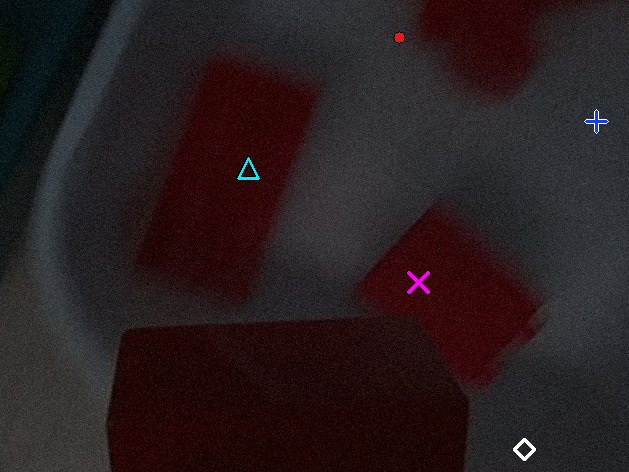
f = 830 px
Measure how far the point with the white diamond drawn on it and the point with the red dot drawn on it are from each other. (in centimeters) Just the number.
12.7
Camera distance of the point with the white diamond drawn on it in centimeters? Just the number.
24.0
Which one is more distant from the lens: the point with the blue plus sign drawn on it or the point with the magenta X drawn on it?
point with the blue plus sign drawn on it
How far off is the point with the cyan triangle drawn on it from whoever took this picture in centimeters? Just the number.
22.9
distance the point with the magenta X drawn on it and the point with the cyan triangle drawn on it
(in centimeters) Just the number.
5.5
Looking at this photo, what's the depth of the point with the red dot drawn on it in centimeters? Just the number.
25.5
